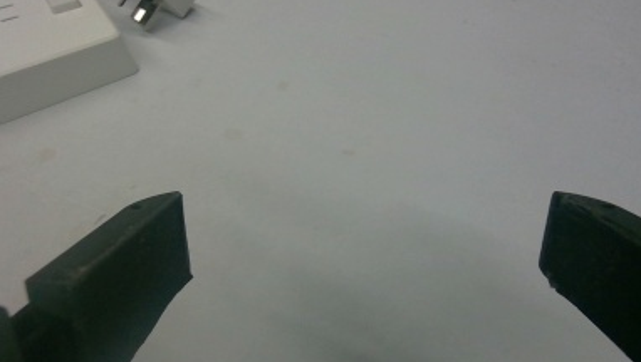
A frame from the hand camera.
Depth of the surface at (x=450, y=320) from the viewer? A rough figure will do.
Answer:
around 137 mm
What's the camera's distance to the surface at (x=29, y=213)? A rough figure will do.
Answer:
around 158 mm
Need to know the nearer one: the surface at (x=542, y=181) or the surface at (x=395, y=14).
Answer:
the surface at (x=542, y=181)
What is the distance between the camera and the surface at (x=292, y=173)? A rough figure will do.
Answer:
around 173 mm
Depth of the surface at (x=353, y=131) from the viewer? A rough figure will do.
Answer:
around 188 mm
Can you tell if the surface at (x=604, y=133) is more than 80 mm away from the camera? Return a boolean.
Answer:
true
